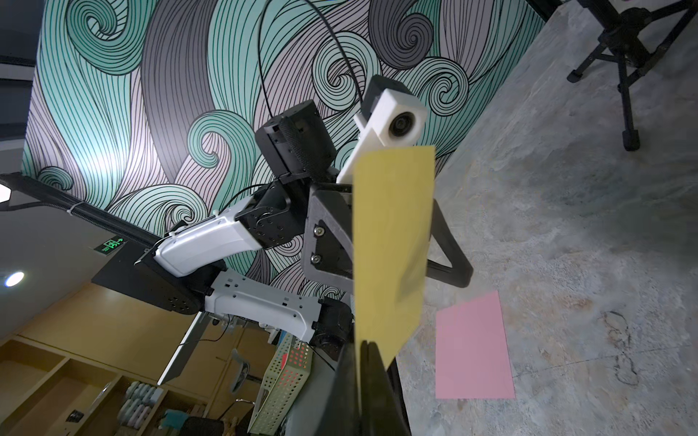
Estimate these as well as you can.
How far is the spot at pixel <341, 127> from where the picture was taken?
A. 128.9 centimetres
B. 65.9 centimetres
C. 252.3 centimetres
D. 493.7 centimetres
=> B.
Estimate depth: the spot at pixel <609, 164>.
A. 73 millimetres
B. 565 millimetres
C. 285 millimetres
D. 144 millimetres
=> C.
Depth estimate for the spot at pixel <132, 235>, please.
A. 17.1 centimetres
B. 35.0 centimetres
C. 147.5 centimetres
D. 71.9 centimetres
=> D.
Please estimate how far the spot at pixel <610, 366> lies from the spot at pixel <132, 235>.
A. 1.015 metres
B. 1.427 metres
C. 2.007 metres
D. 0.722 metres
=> A.
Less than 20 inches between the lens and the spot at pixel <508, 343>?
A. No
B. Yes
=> B.
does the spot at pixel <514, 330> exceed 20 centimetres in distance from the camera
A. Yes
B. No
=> A.
